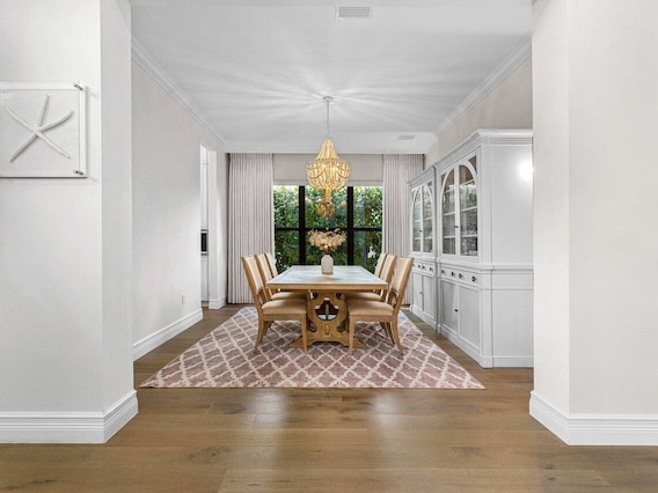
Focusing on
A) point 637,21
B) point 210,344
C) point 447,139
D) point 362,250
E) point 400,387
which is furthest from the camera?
point 362,250

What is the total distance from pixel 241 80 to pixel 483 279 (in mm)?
3041

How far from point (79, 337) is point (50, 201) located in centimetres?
69

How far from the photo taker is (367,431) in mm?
2160

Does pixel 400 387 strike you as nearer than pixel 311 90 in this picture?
Yes

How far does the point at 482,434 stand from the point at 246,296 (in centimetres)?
534

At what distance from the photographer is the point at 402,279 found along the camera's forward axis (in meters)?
3.74

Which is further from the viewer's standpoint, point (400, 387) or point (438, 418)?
point (400, 387)

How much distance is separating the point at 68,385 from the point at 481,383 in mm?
2543

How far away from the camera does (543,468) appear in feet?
5.87

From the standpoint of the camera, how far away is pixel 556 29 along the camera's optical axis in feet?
6.84

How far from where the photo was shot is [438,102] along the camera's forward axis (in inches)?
192

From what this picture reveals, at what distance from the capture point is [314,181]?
4.94 meters

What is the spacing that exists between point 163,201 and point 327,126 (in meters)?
2.50

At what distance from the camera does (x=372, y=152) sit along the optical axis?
7.10 meters

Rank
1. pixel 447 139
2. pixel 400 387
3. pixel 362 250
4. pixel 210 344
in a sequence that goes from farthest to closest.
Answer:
pixel 362 250
pixel 447 139
pixel 210 344
pixel 400 387

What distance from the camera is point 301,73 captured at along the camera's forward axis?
158 inches

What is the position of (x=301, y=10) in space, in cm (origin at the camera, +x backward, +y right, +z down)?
(-294, -19, -168)

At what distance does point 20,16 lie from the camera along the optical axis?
2.07 meters

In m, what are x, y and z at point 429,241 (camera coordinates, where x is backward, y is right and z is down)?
(-5.12, 1.26, -0.07)

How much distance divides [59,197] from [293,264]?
5362mm

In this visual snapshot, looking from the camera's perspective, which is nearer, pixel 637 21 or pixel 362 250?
pixel 637 21

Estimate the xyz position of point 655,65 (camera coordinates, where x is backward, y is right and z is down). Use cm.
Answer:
(-198, 160, -89)
